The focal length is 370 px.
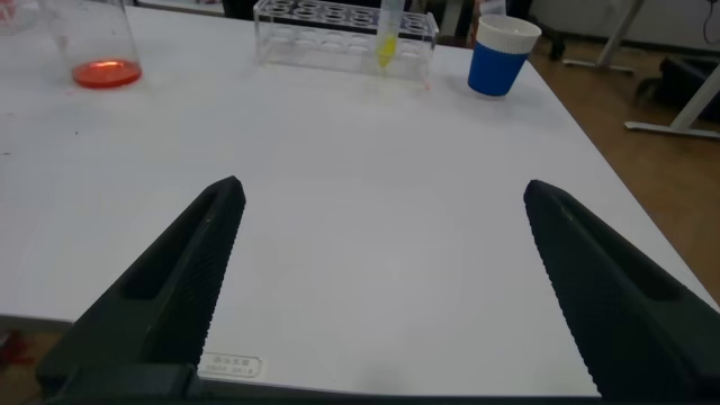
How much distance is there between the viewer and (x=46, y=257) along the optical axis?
248 millimetres

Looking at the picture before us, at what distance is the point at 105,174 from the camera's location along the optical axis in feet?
1.031

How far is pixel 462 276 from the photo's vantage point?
0.275 metres

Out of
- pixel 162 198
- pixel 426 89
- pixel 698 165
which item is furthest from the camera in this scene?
pixel 698 165

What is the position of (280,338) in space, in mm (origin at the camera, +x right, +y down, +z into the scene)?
(-47, 81, 224)

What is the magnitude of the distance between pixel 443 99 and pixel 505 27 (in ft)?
0.400

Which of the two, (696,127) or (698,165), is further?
(696,127)

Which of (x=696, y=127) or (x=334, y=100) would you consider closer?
(x=334, y=100)

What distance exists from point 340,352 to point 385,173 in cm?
18.4

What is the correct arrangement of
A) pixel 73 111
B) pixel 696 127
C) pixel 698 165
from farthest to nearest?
pixel 696 127 → pixel 698 165 → pixel 73 111

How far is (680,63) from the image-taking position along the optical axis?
7.223ft

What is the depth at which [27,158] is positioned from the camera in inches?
12.56

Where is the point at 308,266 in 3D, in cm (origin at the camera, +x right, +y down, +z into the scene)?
(-3.5, 4.3, 26.7)

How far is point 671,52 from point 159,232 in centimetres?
442.0

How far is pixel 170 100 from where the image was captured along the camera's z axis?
1.354ft

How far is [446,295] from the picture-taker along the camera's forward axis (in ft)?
0.855

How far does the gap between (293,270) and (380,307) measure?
0.068 meters

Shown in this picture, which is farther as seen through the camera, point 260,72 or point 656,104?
point 656,104

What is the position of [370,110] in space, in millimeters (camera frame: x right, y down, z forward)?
(16, -116, 443)

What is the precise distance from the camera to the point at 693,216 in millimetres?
1543

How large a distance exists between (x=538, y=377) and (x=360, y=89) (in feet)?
1.249

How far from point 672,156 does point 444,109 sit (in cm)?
209.0

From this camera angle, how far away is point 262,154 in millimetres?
358
